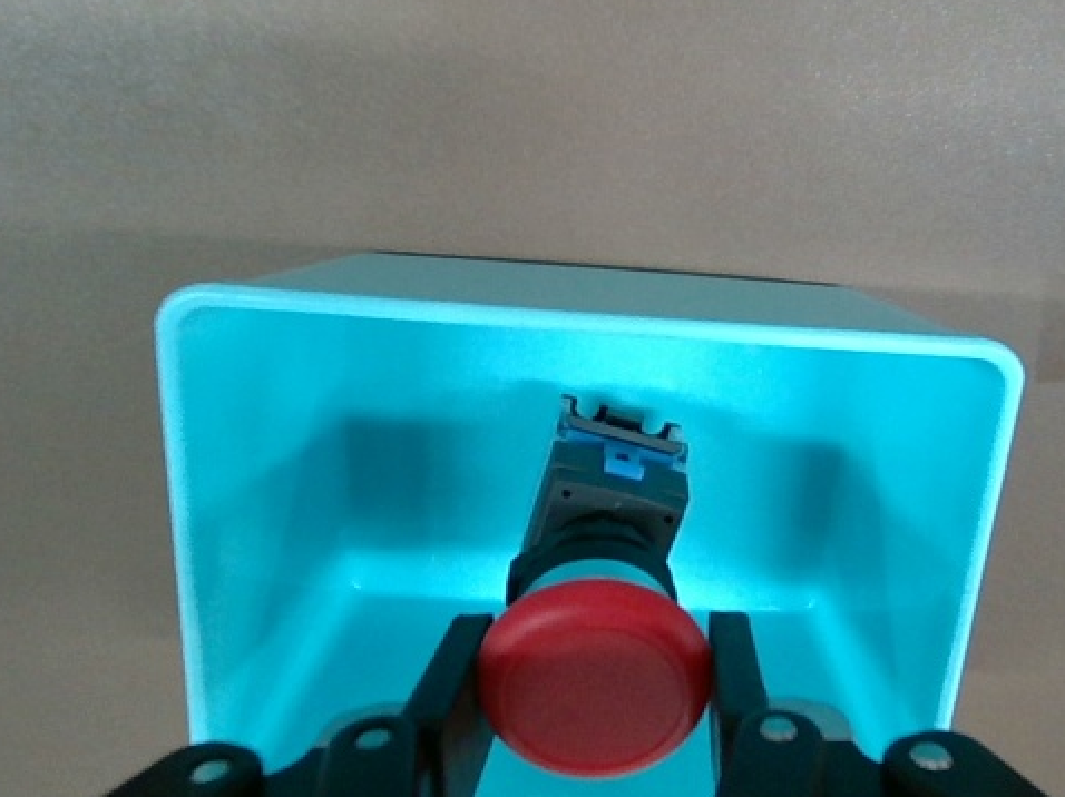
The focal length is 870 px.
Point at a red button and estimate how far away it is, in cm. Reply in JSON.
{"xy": [595, 671], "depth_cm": 13.4}
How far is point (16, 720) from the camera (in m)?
0.233
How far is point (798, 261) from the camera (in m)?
0.211
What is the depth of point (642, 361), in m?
0.213
